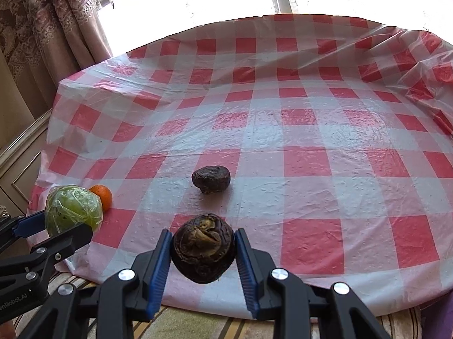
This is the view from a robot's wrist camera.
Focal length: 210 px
Pushing the dark wrinkled fruit @ 202,254 away from the green fruit @ 69,204: right or left, camera view? right
A vertical line sweeps across the photo from left to right. Which does it reach last, the dark wrinkled fruit @ 202,254 or the green fruit @ 69,204? the dark wrinkled fruit
